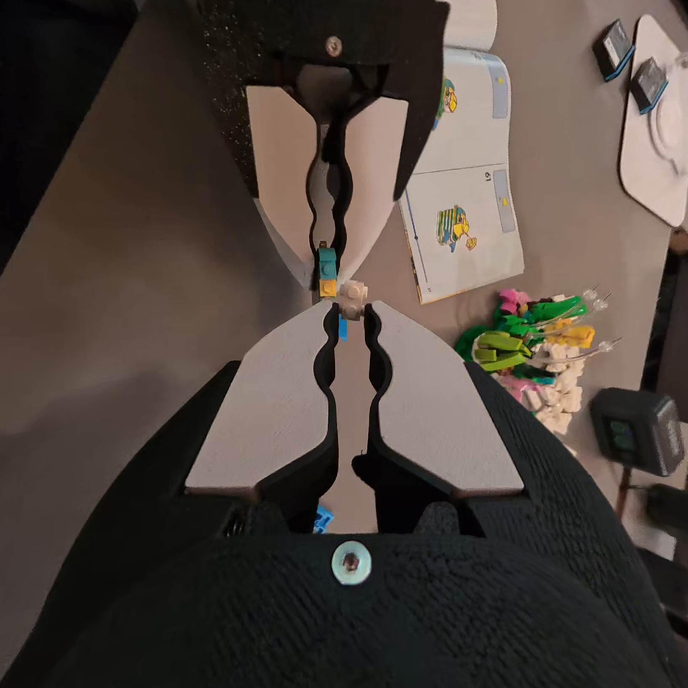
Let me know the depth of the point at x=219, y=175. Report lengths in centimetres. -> 19.5 centimetres or so.
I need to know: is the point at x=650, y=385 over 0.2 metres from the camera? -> Yes
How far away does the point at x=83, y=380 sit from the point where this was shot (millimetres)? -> Roughly 175 millimetres.
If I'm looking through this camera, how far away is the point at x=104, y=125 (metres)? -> Somewhere near 0.171 metres.
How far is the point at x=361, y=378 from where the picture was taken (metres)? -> 0.244 metres from the camera.
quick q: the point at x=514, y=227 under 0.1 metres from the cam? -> No
